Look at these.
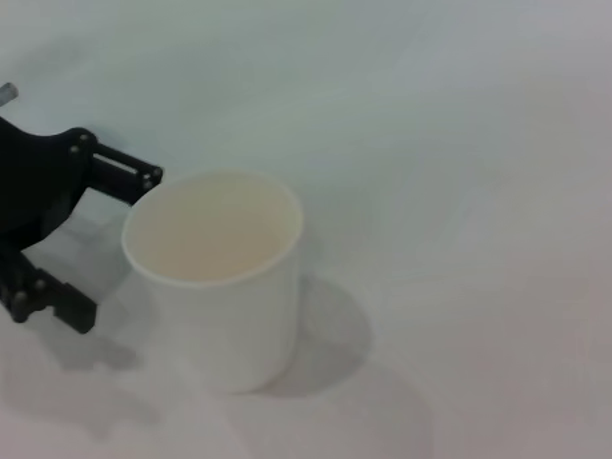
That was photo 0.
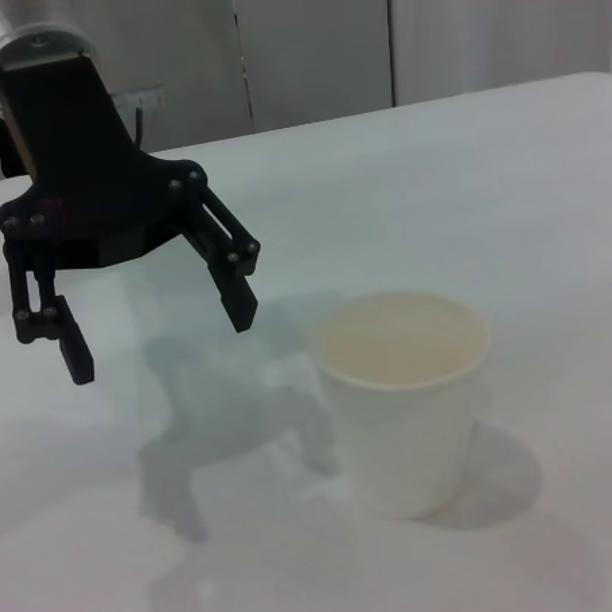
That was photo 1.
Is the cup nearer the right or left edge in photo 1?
right
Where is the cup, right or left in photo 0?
left
